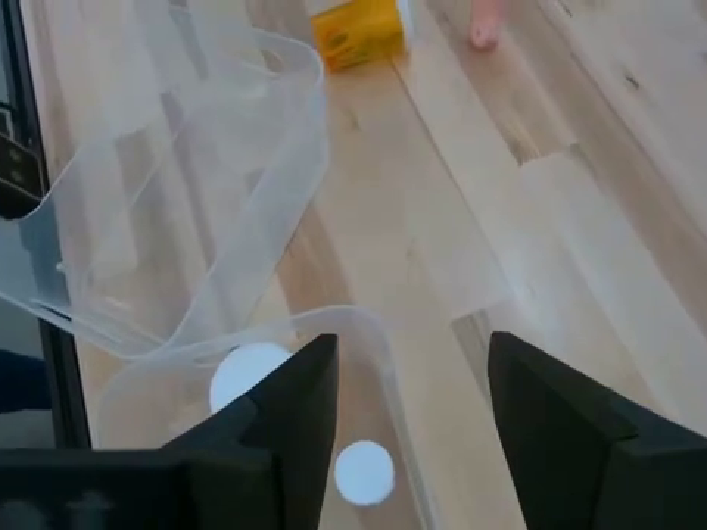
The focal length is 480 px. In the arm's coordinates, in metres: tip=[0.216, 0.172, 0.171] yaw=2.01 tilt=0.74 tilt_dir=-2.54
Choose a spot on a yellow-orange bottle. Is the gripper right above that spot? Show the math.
Yellow-orange bottle: at (363, 28)
Spot straight below the gripper: (430, 411)
Offset right in the image ≈ -0.036 m
Offset up in the image ≈ 0.261 m
Image right, in the arm's axes = (cos(yaw), sin(yaw)) = (cos(2.01), sin(2.01)) = (-0.425, 0.905)
Image up, in the arm's axes = (-sin(yaw), cos(yaw)) = (-0.905, -0.425)
Move = offset right × image right + offset up × image up = -0.036 × (-0.425, 0.905) + 0.261 × (-0.905, -0.425) = (-0.221, -0.144) m
Goal = tip + move = (0.216, 0.172) + (-0.221, -0.144) = (-0.005, 0.028) m
Length of the move = √((-0.221)² + (-0.144)²) = 0.264 m
Lined up (within 0.02 m)? 0.264 ≥ 0.02, so no
